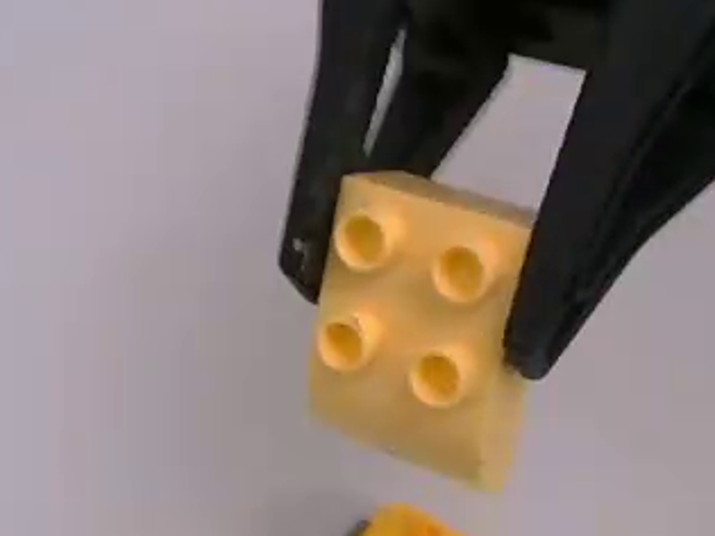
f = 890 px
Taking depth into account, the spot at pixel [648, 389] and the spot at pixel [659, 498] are 4.8 cm apart.
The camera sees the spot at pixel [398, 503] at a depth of 30.2 cm.
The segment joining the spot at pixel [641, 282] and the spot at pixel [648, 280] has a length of 0.4 cm.
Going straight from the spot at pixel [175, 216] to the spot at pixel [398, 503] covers 15.2 cm.
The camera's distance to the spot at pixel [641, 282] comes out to 39.6 cm.
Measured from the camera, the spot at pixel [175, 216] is 37.4 cm away.
